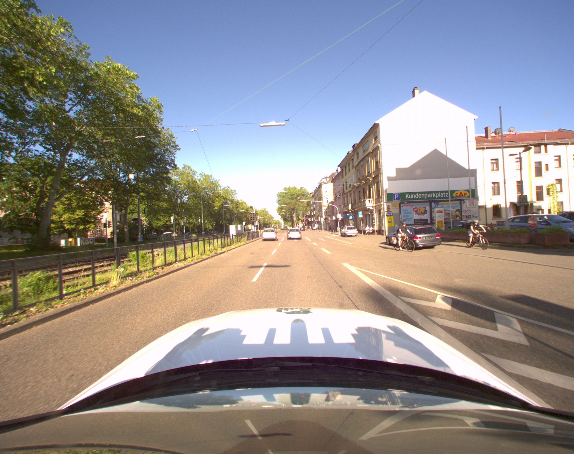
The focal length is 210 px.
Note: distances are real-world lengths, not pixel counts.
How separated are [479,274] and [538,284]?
4.27 ft

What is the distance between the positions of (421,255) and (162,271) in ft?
37.6

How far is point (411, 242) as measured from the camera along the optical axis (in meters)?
12.5

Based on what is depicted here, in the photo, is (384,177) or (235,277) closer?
(235,277)

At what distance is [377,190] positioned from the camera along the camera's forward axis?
2860 centimetres

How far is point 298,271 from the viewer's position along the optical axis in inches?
296

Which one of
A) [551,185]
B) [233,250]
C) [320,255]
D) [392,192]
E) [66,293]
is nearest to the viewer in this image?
[66,293]

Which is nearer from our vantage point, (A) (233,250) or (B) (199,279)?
(B) (199,279)

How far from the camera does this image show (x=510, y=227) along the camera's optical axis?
1430 centimetres

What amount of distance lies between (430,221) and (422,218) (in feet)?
3.27

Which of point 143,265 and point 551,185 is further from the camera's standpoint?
point 551,185

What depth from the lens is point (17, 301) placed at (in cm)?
415

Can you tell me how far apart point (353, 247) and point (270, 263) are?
8.63m

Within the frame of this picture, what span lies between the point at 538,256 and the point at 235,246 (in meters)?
16.2

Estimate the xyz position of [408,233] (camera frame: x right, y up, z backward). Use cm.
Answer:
(707, -48, -1287)

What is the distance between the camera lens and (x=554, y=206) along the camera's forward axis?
30.8 meters

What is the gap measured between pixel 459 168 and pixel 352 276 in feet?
94.4

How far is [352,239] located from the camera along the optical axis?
78.8 ft

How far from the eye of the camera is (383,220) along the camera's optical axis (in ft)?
88.5

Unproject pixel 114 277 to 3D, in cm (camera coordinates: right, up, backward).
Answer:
(-515, -148, -626)

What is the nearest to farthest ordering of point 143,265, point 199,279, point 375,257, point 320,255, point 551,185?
point 199,279, point 143,265, point 375,257, point 320,255, point 551,185

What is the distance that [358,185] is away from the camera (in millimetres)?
36086

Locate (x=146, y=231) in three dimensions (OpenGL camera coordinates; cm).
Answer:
(-2278, -92, -3391)
